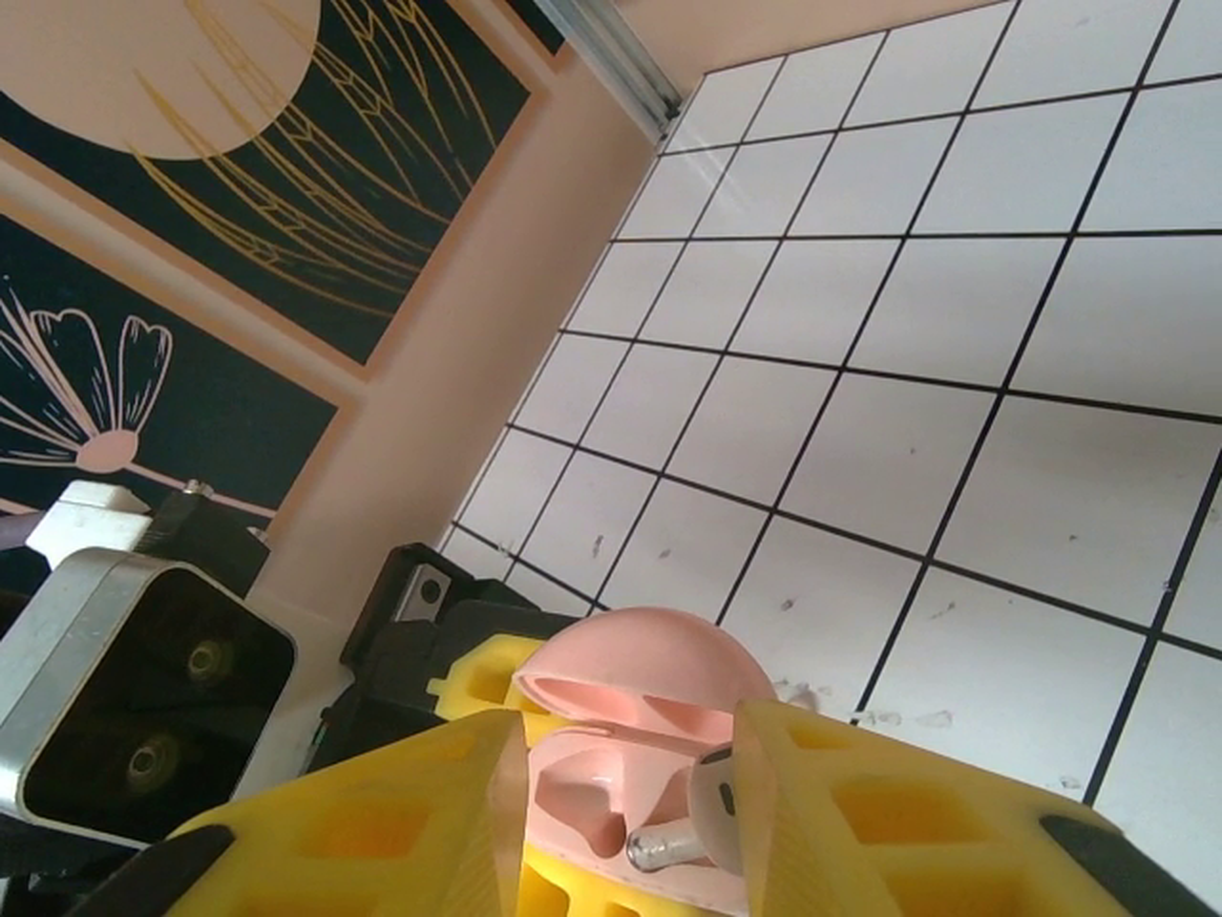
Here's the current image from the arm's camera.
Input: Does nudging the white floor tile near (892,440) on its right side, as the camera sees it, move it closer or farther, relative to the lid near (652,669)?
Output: closer
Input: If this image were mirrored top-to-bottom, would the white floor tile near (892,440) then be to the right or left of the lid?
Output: right
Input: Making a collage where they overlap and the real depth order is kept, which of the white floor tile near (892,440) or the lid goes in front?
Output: the lid
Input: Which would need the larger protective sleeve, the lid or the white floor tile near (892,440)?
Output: the white floor tile
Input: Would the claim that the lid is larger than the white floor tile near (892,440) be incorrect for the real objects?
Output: yes
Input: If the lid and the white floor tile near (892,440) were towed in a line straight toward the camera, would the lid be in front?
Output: yes
